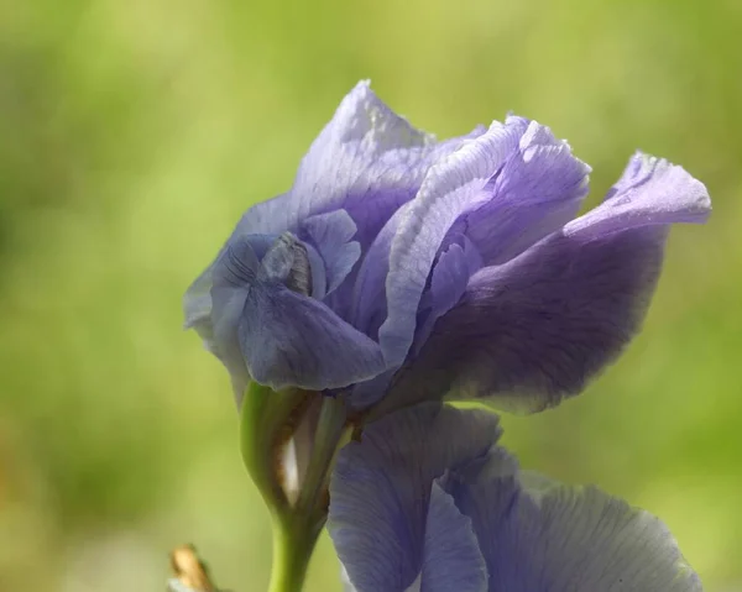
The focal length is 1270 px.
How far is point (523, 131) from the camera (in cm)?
19.4
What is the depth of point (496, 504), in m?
0.204
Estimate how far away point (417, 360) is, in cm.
20.4
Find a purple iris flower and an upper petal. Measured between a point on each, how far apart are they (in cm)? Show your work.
Purple iris flower: at (437, 267), depth ≈ 19.1 cm
Upper petal: at (559, 300), depth ≈ 20.8 cm
Difference in the image plane ≈ 2.2 cm
Depth difference = 20.8 - 19.1 = 1.7 cm
Distance = sqrt(difference in the image plane^2 + depth difference^2) = sqrt(2.2^2 + 1.7^2) = 2.8 cm
